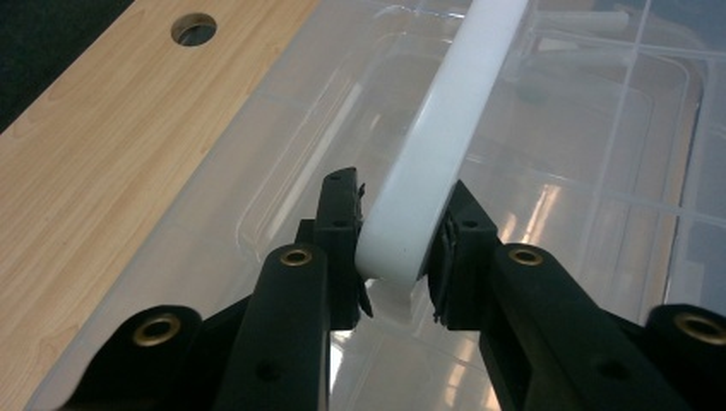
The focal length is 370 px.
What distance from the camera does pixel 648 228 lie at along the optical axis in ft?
1.072

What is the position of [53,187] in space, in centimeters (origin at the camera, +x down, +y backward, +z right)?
(-1.6, -33.2, -27.9)

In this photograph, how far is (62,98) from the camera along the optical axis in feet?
1.208

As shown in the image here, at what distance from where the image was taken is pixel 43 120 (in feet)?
1.174

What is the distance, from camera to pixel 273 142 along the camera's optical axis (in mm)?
354

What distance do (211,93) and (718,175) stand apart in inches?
19.42

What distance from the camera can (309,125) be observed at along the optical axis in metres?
0.362

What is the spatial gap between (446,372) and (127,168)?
1.079 feet

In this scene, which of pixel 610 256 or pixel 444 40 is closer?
pixel 610 256

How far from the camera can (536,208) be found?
332 millimetres

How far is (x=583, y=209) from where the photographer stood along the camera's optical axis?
33.2 cm

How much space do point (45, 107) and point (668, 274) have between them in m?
0.595

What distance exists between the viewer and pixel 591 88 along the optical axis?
0.374m

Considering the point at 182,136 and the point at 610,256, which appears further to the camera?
the point at 182,136

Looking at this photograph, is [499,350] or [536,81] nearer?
[499,350]

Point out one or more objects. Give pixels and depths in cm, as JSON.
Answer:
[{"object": "white handle", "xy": [446, 154], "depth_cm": 9.3}]

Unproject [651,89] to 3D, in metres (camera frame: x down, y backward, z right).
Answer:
(-0.117, -0.373, 0.292)

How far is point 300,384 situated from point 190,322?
0.025 metres
